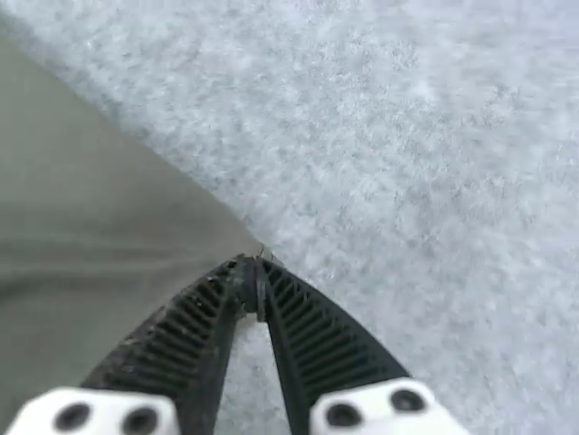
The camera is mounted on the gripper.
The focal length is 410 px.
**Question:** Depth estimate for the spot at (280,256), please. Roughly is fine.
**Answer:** ~9 in.

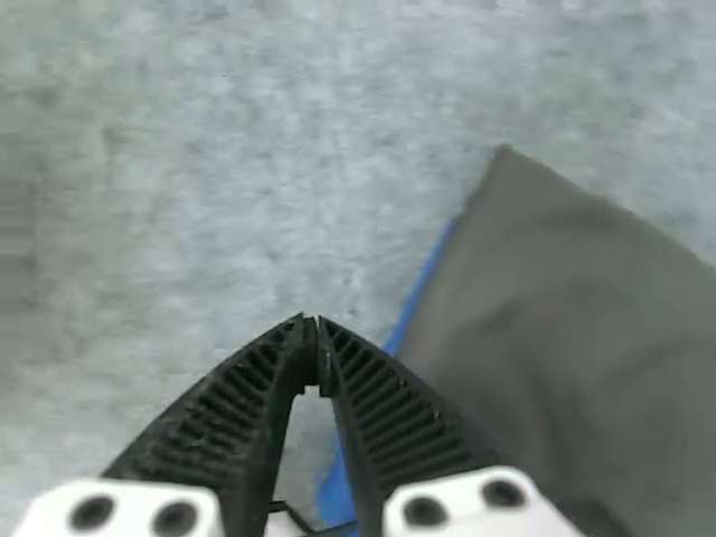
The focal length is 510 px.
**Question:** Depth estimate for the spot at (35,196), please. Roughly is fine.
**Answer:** ~9 in.

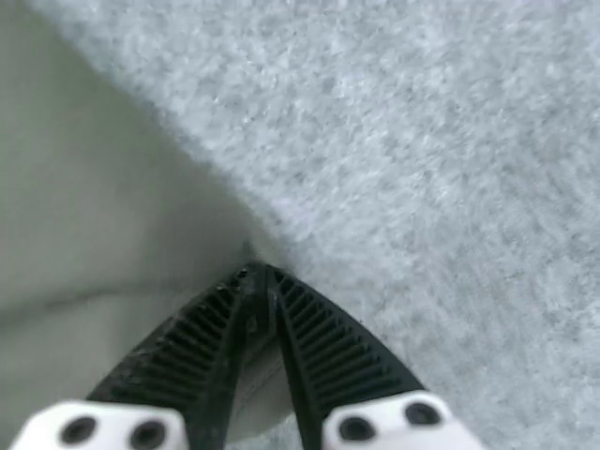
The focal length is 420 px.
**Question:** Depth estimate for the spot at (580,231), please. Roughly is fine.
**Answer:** ~6 in.

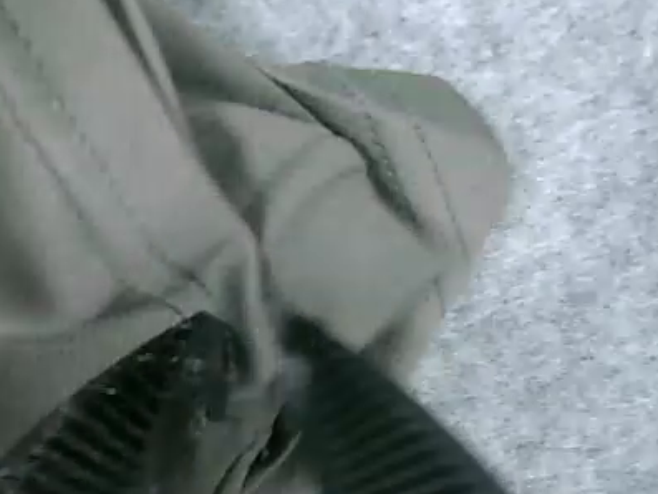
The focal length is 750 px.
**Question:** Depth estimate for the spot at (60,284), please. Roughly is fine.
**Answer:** ~5 in.

